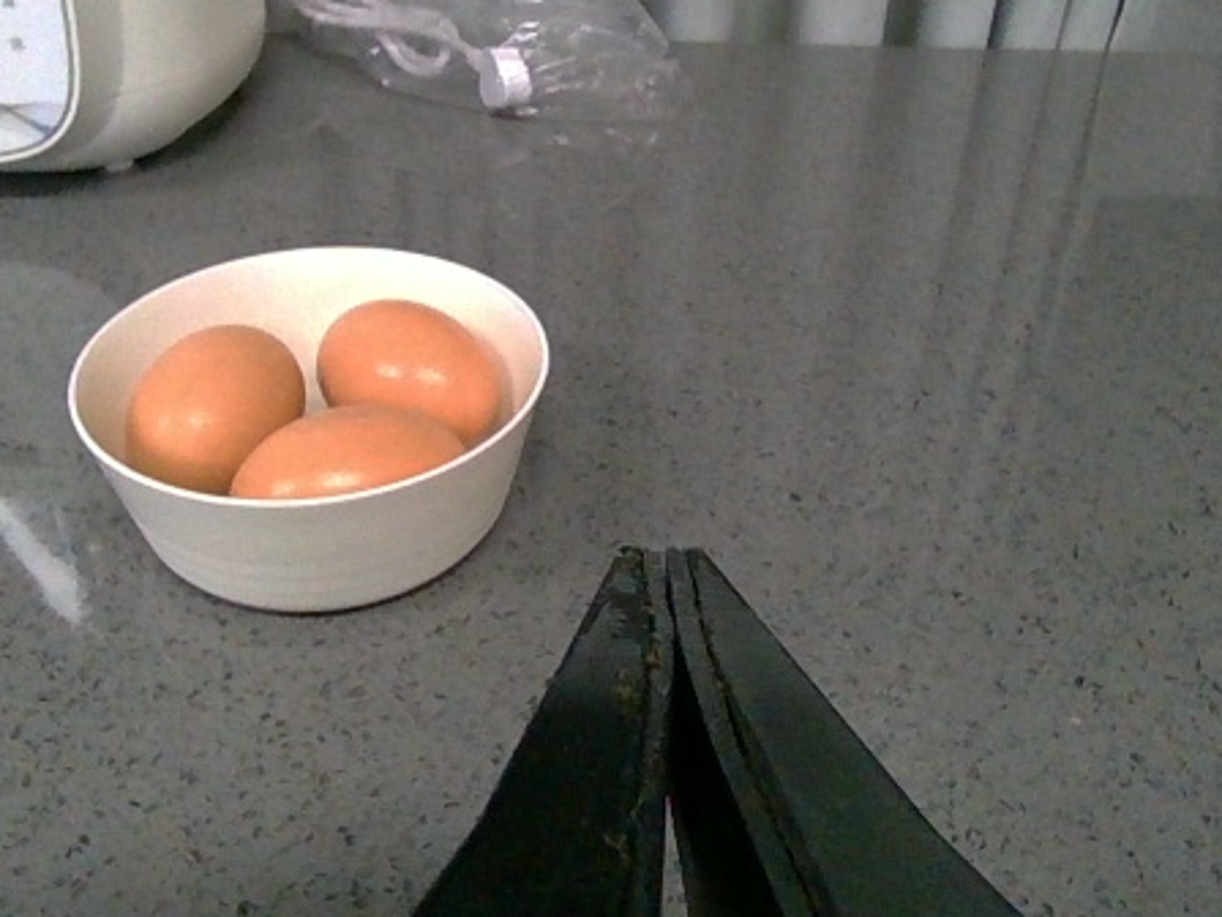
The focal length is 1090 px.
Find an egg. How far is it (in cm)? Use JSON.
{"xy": [391, 350], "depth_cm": 29.0}
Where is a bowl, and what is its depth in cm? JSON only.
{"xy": [287, 555], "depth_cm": 23.8}
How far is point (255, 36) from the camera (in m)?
0.554
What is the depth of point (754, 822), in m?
0.066
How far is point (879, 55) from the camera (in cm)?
69.4
